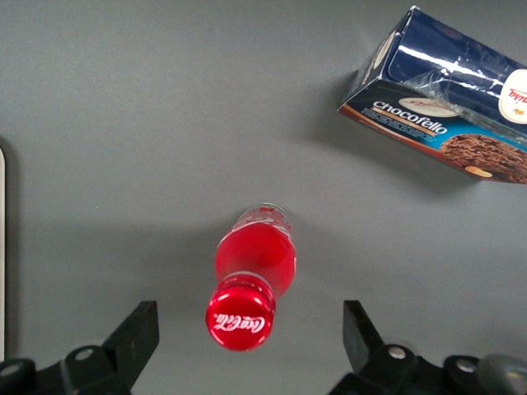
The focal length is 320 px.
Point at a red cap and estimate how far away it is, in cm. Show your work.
Pixel: (240, 310)
Edge pixels: (233, 350), (247, 274)
Span in the image = √((247 − 233)² + (350 − 274)²) = 77 px
Real span ≈ 3.1 cm
Depth = focal length × real span ÷ span in the image = 320 × 3.1 ÷ 77 = 12.9 cm
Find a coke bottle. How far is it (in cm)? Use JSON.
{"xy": [255, 262], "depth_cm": 16.7}
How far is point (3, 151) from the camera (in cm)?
30.8
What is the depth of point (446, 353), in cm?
32.1
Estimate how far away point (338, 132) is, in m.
0.30
